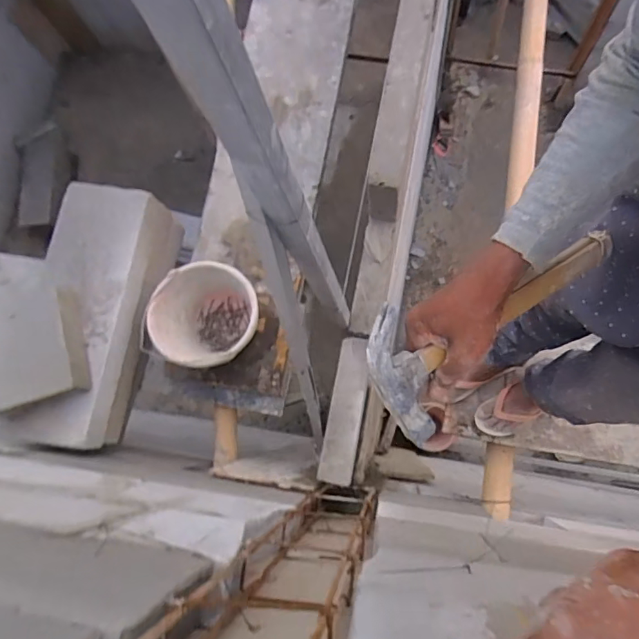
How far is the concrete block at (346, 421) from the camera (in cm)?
120.0
